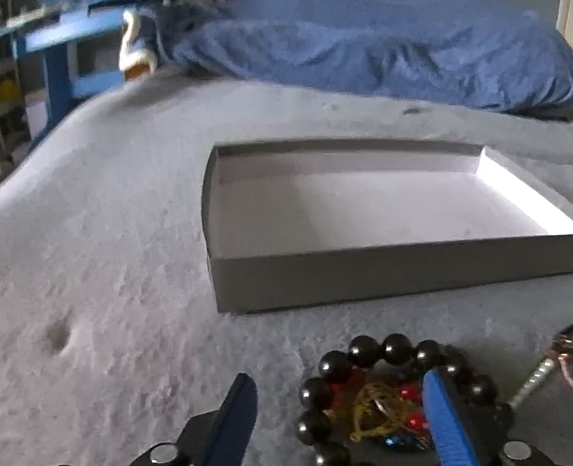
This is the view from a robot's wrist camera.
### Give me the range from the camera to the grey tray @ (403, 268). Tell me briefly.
Somewhere near 19.6 centimetres.

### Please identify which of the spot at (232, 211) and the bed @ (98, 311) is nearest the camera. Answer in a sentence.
Pretty sure it's the bed @ (98, 311).

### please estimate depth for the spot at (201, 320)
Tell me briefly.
Approximately 19.3 centimetres.

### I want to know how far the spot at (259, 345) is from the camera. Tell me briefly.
17.8 centimetres from the camera.

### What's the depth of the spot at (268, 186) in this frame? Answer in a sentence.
It's 33.8 centimetres away.

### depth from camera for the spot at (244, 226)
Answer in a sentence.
I'd estimate 27.6 centimetres.

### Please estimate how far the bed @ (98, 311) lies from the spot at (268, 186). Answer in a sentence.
That's roughly 18.8 centimetres.

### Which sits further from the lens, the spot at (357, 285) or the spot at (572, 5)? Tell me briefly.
Looks like the spot at (572, 5).

